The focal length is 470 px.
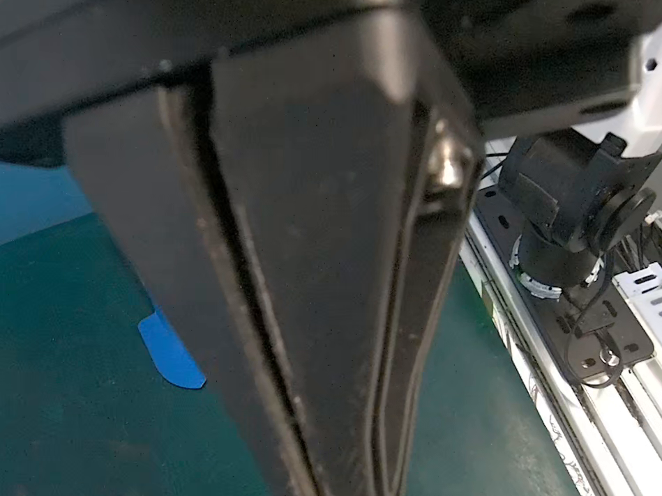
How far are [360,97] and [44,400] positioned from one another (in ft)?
1.59

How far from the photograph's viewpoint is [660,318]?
1.231ft

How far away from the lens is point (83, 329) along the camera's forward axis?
1.533 feet

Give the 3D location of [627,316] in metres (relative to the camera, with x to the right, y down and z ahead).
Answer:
(0.240, 0.053, 0.370)

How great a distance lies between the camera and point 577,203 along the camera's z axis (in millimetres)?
301

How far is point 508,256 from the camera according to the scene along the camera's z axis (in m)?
0.42

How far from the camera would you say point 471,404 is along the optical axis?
358mm

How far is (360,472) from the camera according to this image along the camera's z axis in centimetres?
6.9

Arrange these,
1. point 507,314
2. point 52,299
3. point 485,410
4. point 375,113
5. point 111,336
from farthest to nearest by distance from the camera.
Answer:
1. point 52,299
2. point 111,336
3. point 507,314
4. point 485,410
5. point 375,113

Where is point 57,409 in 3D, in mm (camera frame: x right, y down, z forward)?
(-249, 139, 419)

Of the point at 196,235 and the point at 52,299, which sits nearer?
the point at 196,235

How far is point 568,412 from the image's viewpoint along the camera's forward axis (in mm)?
342

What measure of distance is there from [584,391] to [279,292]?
36.8cm

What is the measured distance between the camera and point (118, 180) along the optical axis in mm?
63

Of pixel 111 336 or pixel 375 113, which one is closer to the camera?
pixel 375 113

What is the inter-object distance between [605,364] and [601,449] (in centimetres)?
6.1

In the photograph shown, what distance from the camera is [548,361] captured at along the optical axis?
0.37 meters

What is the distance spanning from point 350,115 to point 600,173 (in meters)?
0.29

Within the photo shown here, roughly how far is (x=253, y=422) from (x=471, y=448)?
0.32 metres

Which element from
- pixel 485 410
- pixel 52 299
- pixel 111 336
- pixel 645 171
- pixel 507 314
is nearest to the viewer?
pixel 645 171

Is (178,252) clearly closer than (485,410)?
Yes

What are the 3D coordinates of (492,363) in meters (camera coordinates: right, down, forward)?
(0.133, 0.091, 0.375)
